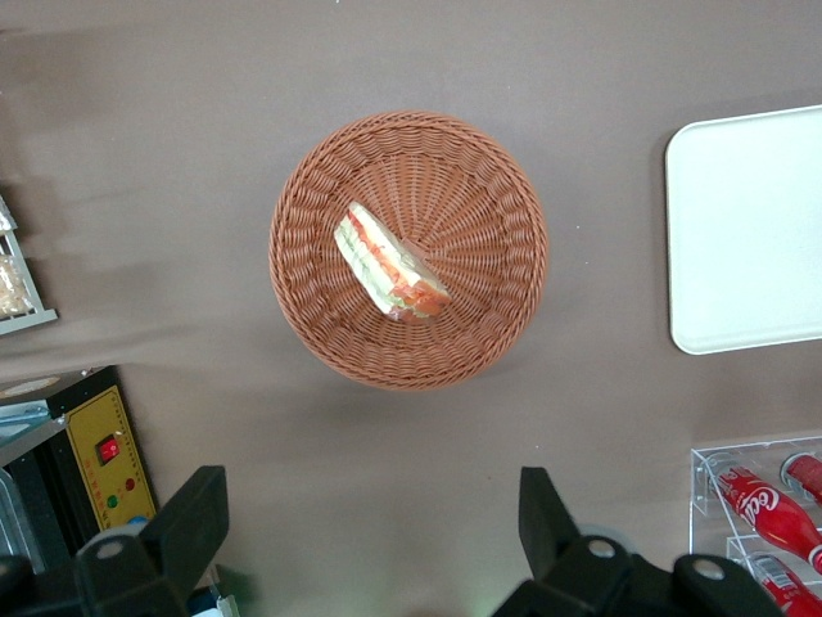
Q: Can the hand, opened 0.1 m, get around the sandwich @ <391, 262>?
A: Yes
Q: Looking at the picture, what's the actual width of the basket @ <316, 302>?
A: 0.292 m
